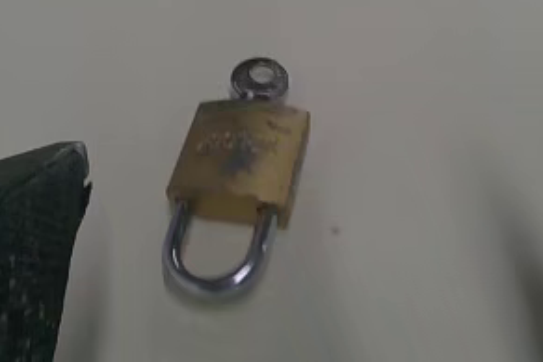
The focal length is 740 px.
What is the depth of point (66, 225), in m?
0.096
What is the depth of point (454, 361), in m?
0.115
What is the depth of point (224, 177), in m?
0.135
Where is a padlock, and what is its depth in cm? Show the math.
Position in the image: (237, 169)
Endpoints: (178, 160), (293, 198)
Span in pixels = √((293 − 178)² + (198 − 160)²) = 121 px
True span ≈ 2.4 cm
Depth = focal length × true span / span in pixels = 740 × 2.4 / 121 = 14.7 cm
